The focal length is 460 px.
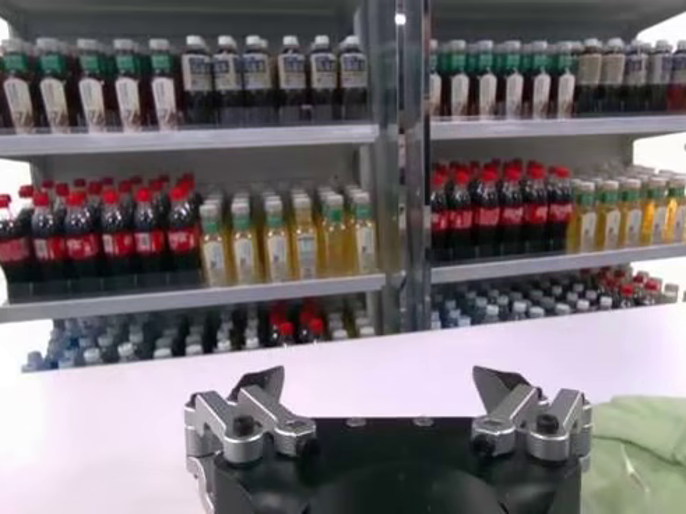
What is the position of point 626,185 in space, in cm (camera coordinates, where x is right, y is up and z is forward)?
(78.7, 19.9, 125.7)

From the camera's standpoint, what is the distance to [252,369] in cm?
54.3

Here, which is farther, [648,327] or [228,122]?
[228,122]

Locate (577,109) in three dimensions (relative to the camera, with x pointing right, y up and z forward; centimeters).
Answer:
(63.1, 39.5, 122.6)

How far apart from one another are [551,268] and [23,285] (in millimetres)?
1285

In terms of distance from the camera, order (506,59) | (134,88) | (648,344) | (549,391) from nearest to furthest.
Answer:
(549,391) < (648,344) < (134,88) < (506,59)

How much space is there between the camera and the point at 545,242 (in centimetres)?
124.4

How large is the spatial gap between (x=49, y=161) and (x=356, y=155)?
2.858 ft

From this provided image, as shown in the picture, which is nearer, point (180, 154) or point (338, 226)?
point (338, 226)

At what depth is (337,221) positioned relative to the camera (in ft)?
3.699

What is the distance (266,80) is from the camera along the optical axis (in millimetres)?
1062

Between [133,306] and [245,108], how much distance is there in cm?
52.0

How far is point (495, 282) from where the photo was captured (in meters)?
1.438

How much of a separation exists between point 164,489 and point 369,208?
0.855m

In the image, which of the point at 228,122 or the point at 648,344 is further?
the point at 228,122

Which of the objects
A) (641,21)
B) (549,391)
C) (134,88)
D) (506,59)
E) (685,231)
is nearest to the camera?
(549,391)

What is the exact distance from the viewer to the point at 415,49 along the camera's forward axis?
959 millimetres

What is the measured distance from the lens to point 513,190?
3.916ft

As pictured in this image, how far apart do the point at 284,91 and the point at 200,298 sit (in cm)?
51.6

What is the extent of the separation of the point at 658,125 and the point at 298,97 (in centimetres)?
97.8

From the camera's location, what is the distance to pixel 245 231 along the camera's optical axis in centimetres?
108.7

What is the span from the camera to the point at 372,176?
3.907ft

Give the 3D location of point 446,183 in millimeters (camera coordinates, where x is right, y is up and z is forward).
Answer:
(270, 190, 1199)
